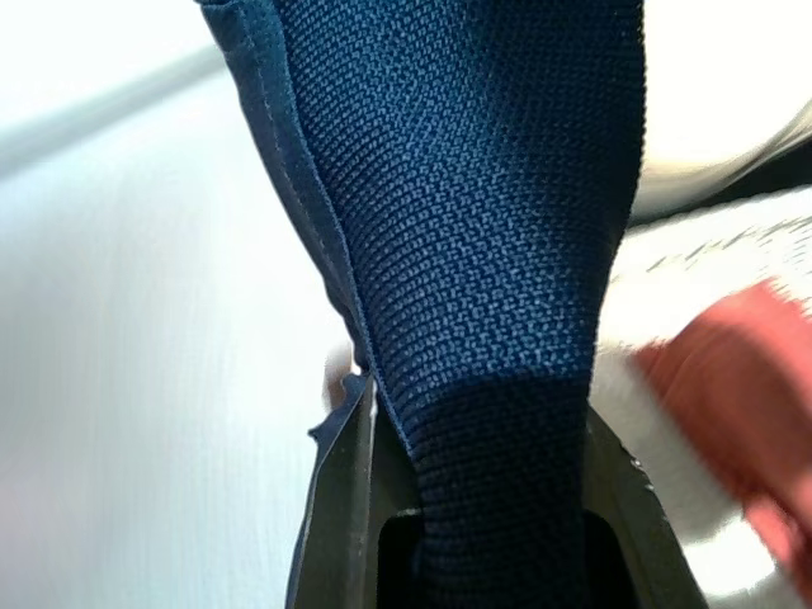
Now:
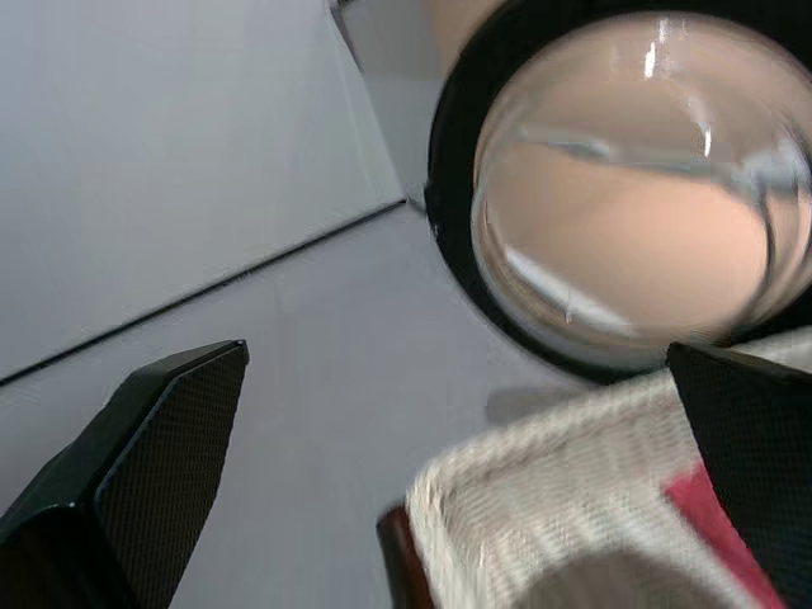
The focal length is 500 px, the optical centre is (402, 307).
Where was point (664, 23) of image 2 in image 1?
out of view
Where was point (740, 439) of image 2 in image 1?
on the gripper
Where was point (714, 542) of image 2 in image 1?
[677, 413]
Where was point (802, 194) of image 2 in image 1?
out of view
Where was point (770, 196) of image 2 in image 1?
out of view
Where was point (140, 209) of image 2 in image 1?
out of view
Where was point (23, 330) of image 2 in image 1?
out of view
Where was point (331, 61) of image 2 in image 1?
out of view
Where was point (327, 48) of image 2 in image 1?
out of view
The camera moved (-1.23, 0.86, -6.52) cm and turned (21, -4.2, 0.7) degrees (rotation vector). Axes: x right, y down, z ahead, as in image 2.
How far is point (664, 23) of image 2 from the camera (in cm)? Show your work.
Match in image 1: out of view, so can't triangulate
Estimated depth ≈ 33.6 cm
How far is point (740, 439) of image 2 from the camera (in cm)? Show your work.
Match in image 1: it moves with the camera, so can't triangulate
Estimated depth ≈ 8.7 cm
